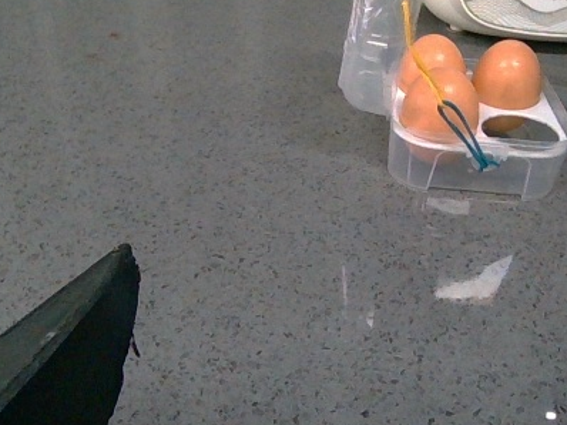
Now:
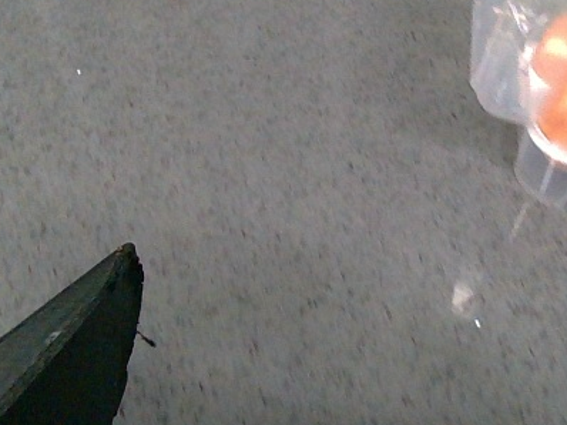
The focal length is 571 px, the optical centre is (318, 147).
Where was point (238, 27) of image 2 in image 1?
[149, 77]
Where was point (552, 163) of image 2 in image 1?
[411, 148]
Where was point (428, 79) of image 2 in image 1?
[316, 108]
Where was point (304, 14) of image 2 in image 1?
[209, 67]
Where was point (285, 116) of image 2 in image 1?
[188, 137]
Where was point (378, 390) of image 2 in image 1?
[262, 327]
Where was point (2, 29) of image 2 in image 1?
out of view
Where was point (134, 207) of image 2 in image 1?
[43, 207]
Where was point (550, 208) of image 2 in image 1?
[417, 192]
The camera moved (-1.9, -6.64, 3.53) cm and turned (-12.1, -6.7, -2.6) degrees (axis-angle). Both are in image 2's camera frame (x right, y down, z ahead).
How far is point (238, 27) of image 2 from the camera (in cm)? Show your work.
In image 1: (149, 77)
Lens distortion: small
Without the rotation = (149, 77) rotated by (12.1, 6.7, 2.6) degrees = (219, -53)
Disparity in y = -53 - 27 = -80 px
Pixels from centre = -53 - 147 = -200 px
Depth = (focal length × move down - pixels from centre × move ahead) / disparity = (571 × (-6.64) - (-200) × 3.53) / (-80) = (-3791.44 - (-706)) / (-80) = -3085.44 / (-80) = 38.6 cm
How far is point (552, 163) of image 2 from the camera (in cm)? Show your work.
In image 1: (411, 148)
Lens distortion: small
Without the rotation = (411, 148) rotated by (12.1, 6.7, 2.6) degrees = (487, 30)
Disparity in y = 30 - 163 = -133 px
Pixels from centre = 30 - 147 = -117 px
Depth = (focal length × move down - pixels from centre × move ahead) / disparity = (571 × (-6.64) - (-117) × 3.53) / (-133) = (-3791.44 - (-413.01)) / (-133) = -3378.43 / (-133) = 25.4 cm
